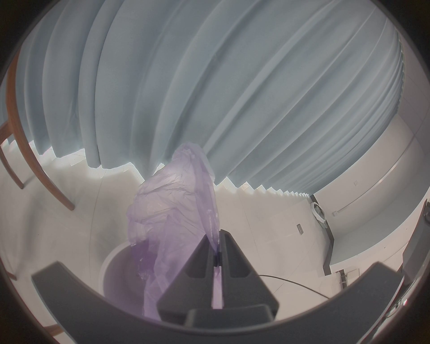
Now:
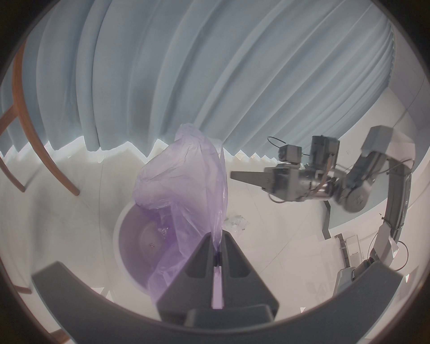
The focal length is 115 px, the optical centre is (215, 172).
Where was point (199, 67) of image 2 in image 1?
[210, 96]
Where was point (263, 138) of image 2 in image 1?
[271, 171]
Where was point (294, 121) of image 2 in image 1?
[304, 156]
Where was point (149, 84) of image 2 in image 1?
[154, 110]
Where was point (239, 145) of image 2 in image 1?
[245, 178]
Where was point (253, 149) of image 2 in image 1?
[259, 181]
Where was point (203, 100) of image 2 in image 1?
[210, 133]
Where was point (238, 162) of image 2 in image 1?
[241, 194]
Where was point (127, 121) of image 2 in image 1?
[131, 142]
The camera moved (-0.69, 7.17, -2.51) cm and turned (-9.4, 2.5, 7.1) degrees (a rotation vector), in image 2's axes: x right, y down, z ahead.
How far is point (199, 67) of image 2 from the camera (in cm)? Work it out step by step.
Same point in image 1: (210, 96)
Lens distortion: too large to triangulate
Depth by eye ≈ 30.8 cm
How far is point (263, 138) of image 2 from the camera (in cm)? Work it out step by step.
Same point in image 1: (271, 171)
Lens distortion: small
Corrected for the turn = (271, 171) rotated by (9.4, -2.5, -7.1) degrees = (264, 146)
Parallax in y = 146 - 138 = 8 px, too small to triangulate
Depth by eye ≈ 77.4 cm
